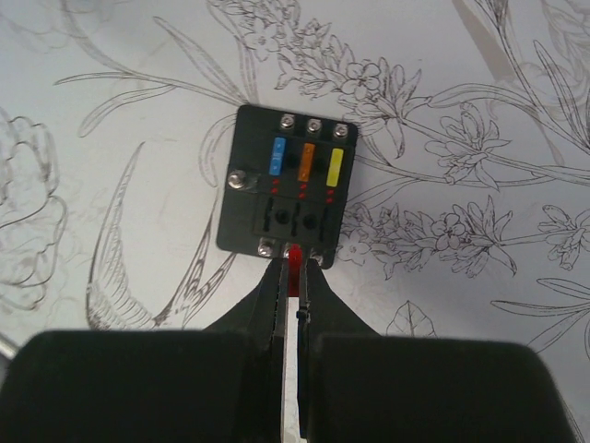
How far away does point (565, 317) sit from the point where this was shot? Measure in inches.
Around 8 inches.

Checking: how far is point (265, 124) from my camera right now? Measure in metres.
Somewhere near 0.21 metres.

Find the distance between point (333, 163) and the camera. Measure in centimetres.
18 centimetres, roughly.

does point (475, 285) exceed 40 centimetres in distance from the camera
No.

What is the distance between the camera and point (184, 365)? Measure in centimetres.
It's about 3 centimetres away.

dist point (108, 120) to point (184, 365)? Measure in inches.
Straight line: 9 inches.

